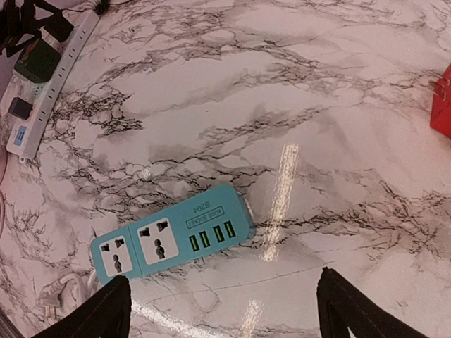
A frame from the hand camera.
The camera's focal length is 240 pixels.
Q: Turning the camera which way, left or right, would fail to move the white power strip at pixel (x=27, y=133) toward the centre of the frame?
(1) left
(2) right
A: 2
Q: As a shutter curtain closes across the frame starting from the right, which is hidden last, the teal power strip at pixel (x=210, y=222) or the white power strip at pixel (x=27, y=133)?
(1) the teal power strip
(2) the white power strip
A: 2
